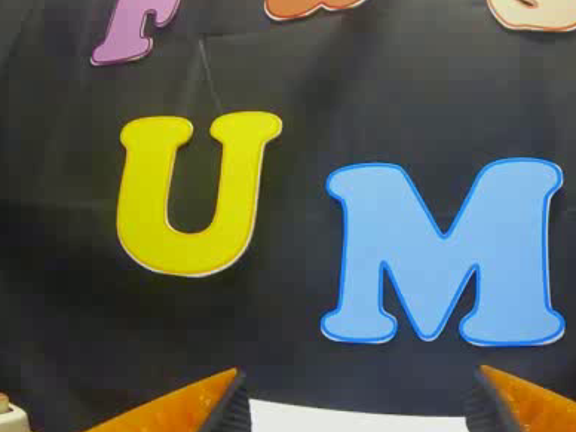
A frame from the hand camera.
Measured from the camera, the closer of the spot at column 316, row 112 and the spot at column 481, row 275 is the spot at column 481, row 275.
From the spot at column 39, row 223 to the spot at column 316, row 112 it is 22.3 inches.
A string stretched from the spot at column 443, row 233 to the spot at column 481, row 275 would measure 3.2 inches.
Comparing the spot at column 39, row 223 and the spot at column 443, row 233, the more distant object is the spot at column 39, row 223.
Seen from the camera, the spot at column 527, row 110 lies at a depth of 23.7 inches.
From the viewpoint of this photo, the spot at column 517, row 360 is 21.7 inches away.
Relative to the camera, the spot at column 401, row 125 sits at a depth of 26.2 inches.
